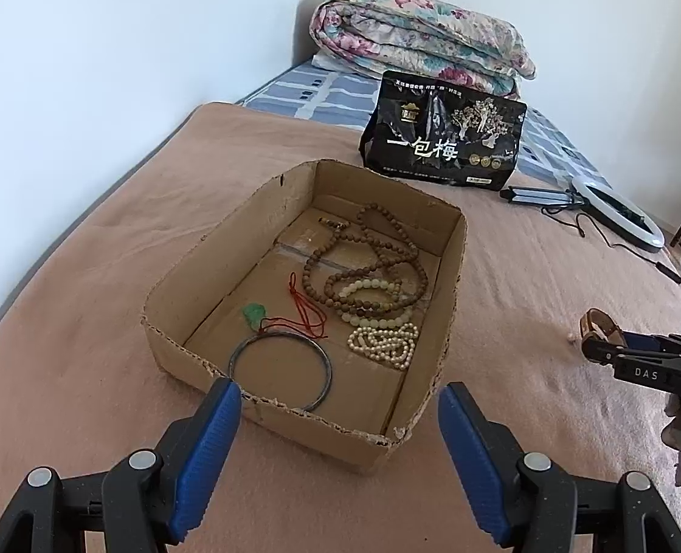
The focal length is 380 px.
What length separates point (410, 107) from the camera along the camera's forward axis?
0.465m

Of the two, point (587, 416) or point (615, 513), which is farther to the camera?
point (587, 416)

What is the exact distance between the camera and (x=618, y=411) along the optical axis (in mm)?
270

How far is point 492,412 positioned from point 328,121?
595 millimetres

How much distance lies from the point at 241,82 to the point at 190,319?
2.203 ft

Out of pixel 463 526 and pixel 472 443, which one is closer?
pixel 472 443

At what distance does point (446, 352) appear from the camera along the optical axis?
0.703 feet

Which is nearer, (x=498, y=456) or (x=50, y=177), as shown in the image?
(x=498, y=456)

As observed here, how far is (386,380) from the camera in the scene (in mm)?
258

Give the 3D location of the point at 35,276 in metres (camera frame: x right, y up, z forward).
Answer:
(-0.285, 0.003, 0.266)

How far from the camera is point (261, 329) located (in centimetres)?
27.0

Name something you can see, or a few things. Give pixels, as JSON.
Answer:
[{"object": "long brown bead necklace", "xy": [366, 266]}, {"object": "metal bangle", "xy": [282, 369]}]

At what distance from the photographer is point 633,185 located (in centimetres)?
157.6

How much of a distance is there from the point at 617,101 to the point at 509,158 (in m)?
1.533

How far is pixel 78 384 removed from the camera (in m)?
0.213

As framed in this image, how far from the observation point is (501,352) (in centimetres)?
30.4

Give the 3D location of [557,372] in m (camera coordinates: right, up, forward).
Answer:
(0.201, -0.086, 0.297)

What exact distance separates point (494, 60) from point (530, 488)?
127.0cm
